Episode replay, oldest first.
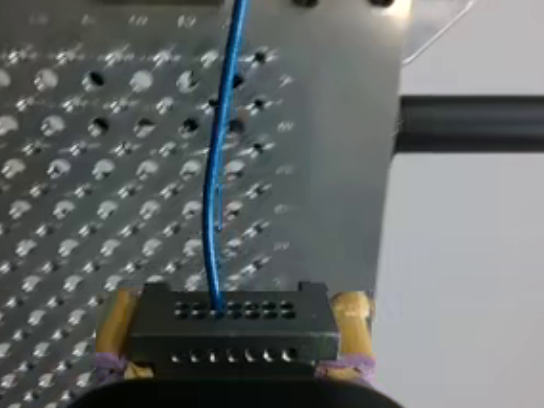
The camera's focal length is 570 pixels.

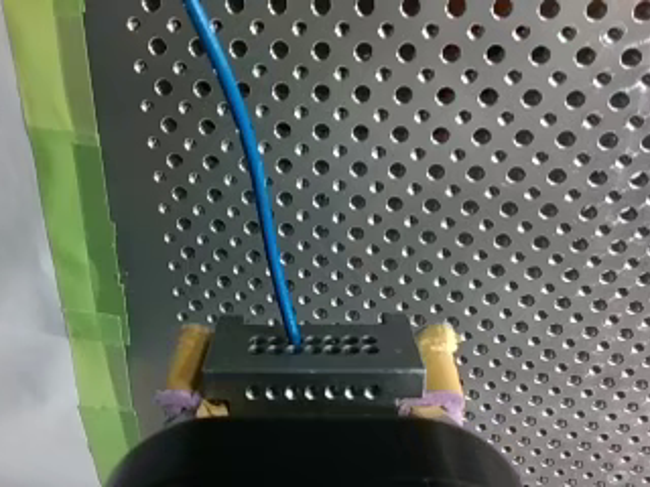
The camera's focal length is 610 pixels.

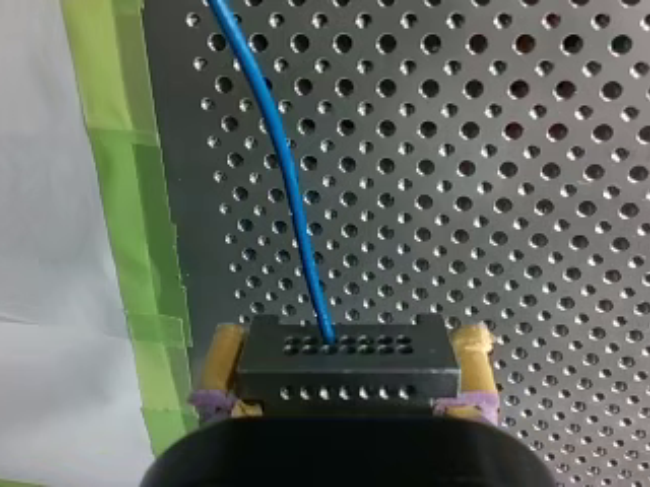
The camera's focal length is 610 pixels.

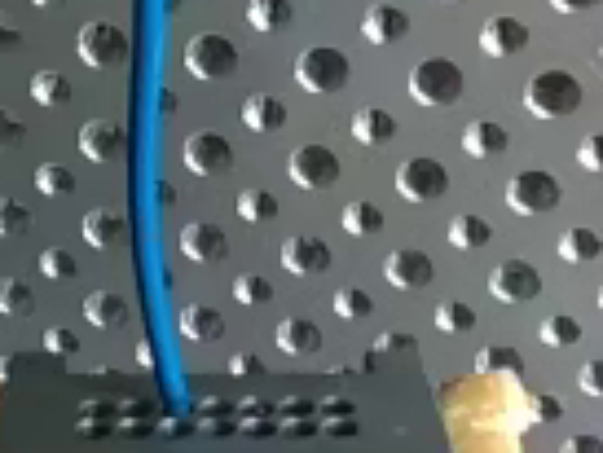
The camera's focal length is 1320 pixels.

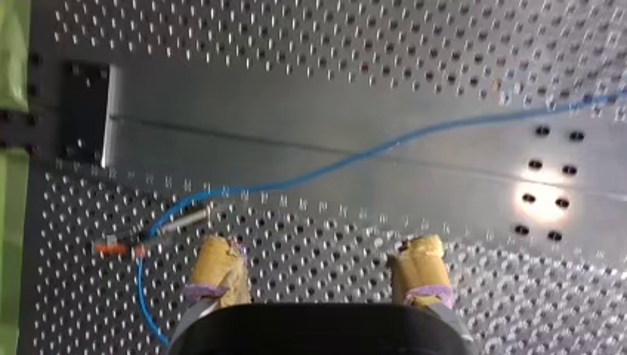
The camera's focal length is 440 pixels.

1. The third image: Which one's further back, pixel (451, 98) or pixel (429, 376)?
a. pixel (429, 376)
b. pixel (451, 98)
b
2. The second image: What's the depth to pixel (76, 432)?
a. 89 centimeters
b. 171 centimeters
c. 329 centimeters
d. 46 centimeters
d
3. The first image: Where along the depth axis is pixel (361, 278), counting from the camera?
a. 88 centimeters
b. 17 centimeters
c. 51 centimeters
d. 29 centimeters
d
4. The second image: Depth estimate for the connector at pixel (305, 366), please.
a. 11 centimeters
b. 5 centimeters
a
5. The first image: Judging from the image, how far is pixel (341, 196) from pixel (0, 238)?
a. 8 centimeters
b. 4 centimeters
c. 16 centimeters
c
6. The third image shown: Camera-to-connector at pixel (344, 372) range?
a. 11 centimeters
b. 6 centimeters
a
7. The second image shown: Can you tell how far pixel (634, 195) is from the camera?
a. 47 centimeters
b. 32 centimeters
b
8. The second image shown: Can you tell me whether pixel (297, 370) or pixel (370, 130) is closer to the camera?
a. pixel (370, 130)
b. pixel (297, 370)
b
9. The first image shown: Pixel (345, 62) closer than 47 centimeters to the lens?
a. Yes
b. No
a
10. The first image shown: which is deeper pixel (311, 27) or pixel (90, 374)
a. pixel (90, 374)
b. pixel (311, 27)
a
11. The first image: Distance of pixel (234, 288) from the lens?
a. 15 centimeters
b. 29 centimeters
b
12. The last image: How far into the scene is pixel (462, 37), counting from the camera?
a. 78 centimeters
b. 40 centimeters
b
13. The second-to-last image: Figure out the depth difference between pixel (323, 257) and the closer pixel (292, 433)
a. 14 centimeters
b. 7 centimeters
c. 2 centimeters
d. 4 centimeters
a
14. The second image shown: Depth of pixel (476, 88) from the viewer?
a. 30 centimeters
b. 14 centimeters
a
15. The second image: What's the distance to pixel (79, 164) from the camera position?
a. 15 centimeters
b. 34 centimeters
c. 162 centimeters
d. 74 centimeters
b
